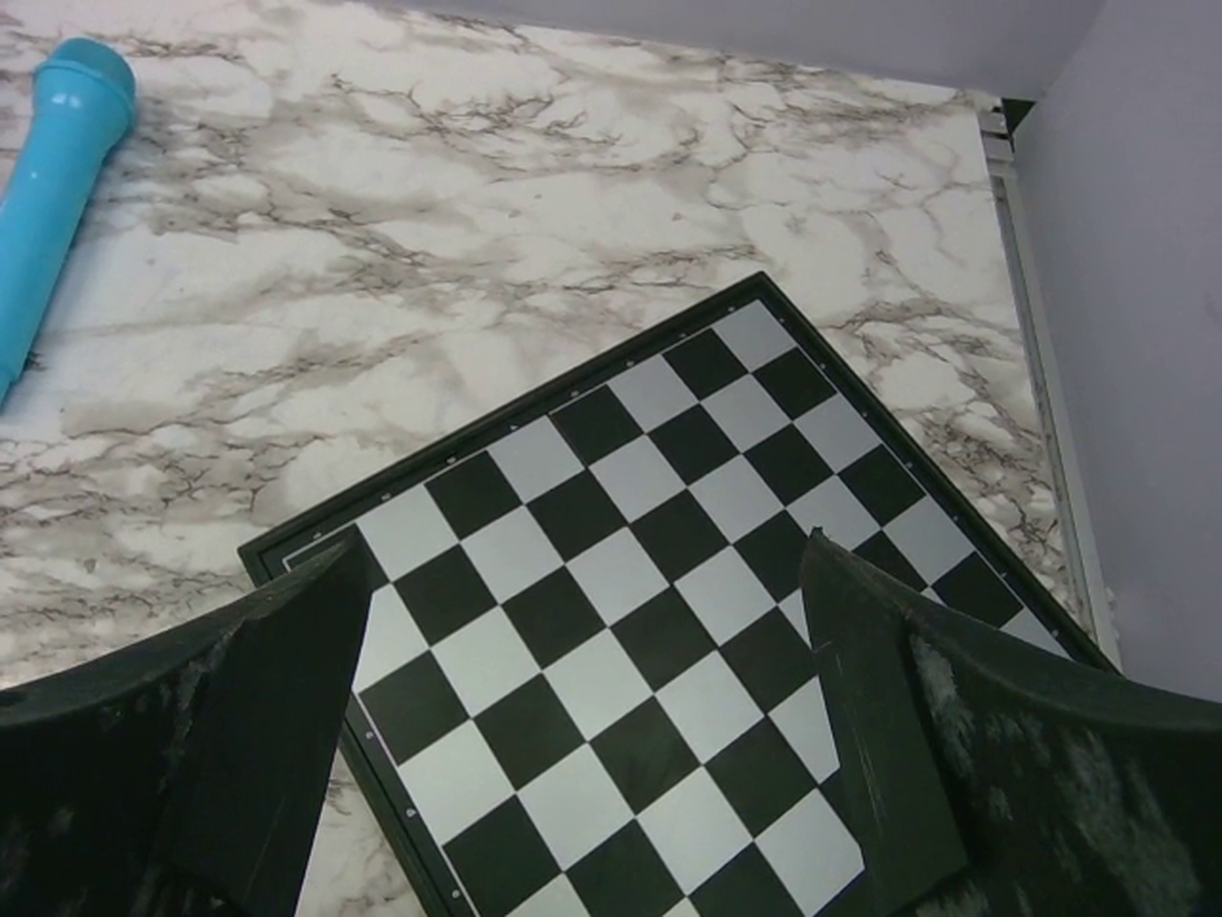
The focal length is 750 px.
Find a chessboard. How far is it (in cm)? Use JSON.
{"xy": [587, 730], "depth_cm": 32.1}
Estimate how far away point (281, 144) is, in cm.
47.2
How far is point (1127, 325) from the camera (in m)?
0.448
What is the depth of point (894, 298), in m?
0.470
